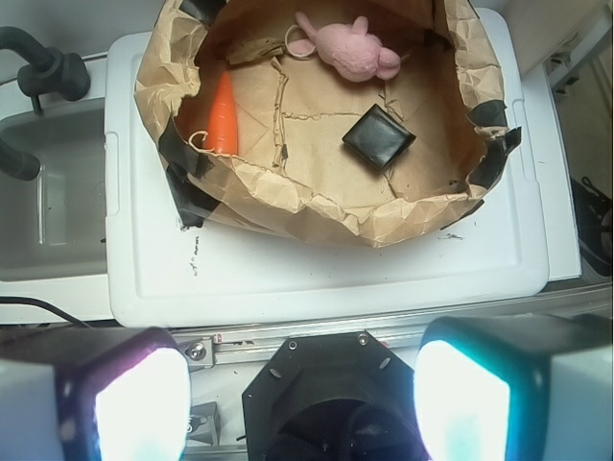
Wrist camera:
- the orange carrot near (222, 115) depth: 28.5 centimeters.
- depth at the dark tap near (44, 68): 27.6 centimeters.
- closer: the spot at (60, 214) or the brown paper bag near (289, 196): The brown paper bag near (289, 196).
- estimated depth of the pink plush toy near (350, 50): 26.7 centimeters.
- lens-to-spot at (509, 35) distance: 30.2 centimeters.
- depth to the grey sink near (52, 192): 31.4 centimeters.
